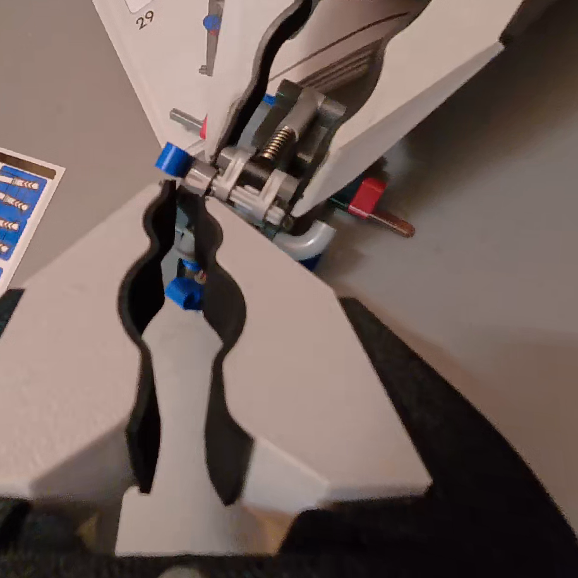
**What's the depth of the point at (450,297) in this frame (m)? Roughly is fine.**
0.20 meters

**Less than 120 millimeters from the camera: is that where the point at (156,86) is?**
no

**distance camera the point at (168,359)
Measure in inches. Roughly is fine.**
8 inches

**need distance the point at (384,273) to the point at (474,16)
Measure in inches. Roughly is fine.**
4 inches

